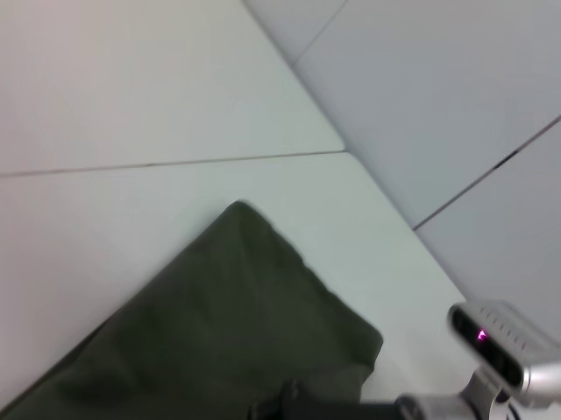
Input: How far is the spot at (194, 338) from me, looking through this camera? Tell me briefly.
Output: It's roughly 46.1 centimetres from the lens.
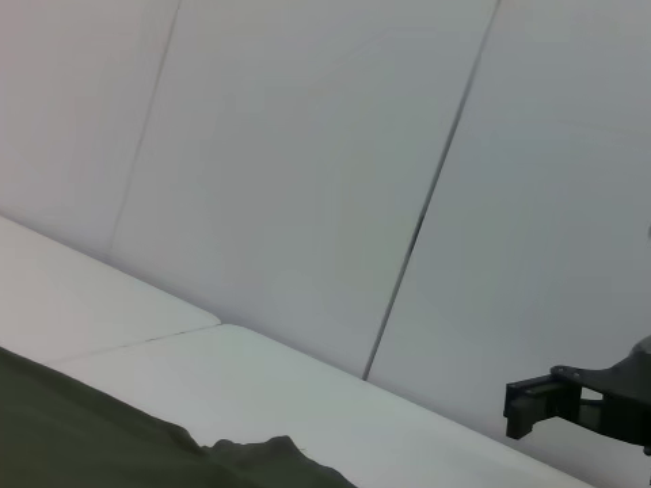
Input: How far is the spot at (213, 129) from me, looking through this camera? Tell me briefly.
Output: It's roughly 101.0 centimetres from the lens.
